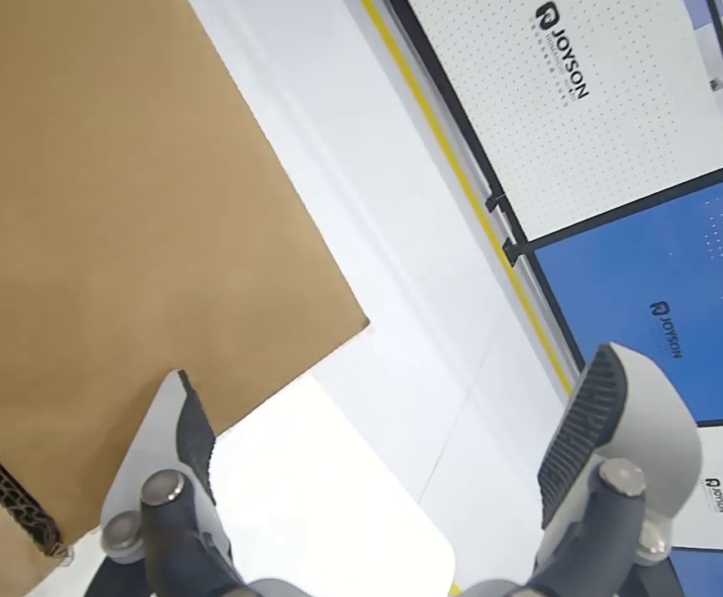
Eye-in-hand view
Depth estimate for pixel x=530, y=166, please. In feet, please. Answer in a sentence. That's 6.6ft.
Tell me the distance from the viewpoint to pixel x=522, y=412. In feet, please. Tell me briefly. Looks like 6.3ft.
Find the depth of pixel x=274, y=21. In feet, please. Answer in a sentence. The depth is 4.8ft.
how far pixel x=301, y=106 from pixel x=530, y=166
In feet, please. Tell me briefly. Estimated: 4.0ft.
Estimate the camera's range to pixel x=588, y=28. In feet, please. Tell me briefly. Depth: 5.3ft.
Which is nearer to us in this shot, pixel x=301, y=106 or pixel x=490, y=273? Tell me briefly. pixel x=301, y=106
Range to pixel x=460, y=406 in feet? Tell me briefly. Roughly 5.2ft.
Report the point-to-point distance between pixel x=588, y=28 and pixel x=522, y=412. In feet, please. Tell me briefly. About 5.7ft apart.
